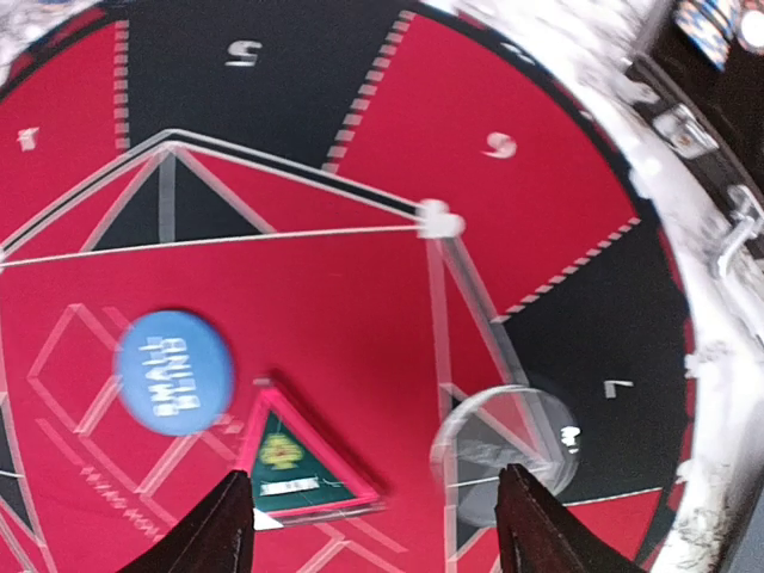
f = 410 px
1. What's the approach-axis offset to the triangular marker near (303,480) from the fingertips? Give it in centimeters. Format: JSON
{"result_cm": 3.5}
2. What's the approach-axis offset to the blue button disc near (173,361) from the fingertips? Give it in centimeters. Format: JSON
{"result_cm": 5.5}
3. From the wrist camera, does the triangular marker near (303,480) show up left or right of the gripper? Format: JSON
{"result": "left"}
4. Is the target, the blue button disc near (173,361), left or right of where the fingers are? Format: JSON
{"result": "left"}
